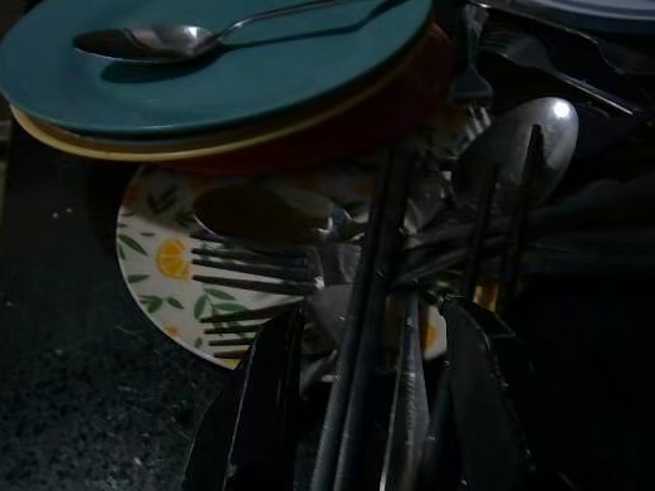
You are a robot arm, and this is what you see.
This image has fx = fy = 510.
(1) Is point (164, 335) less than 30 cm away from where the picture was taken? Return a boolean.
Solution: True
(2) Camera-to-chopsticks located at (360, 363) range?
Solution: 16.0 cm
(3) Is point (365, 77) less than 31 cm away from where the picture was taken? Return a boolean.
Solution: True
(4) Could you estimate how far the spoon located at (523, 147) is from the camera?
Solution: 21.0 cm
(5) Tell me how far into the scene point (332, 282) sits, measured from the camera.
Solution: 19.1 cm
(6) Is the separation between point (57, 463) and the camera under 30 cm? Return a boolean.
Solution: True
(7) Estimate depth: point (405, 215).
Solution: 19.8 cm
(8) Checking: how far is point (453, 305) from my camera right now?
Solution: 10.8 cm
